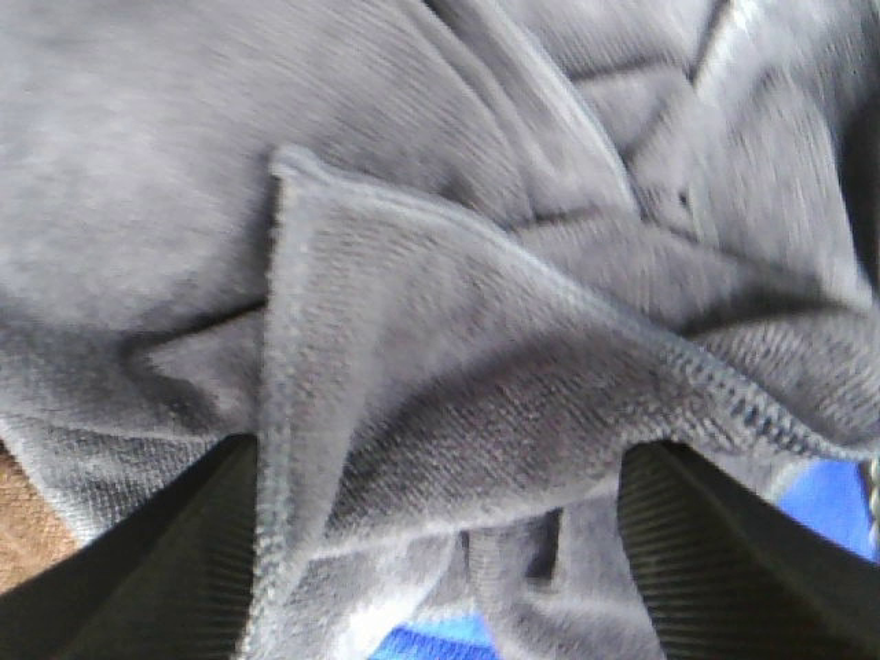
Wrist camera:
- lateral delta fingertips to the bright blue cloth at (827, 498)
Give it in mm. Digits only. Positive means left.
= -95
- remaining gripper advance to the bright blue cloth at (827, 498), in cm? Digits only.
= 3.6
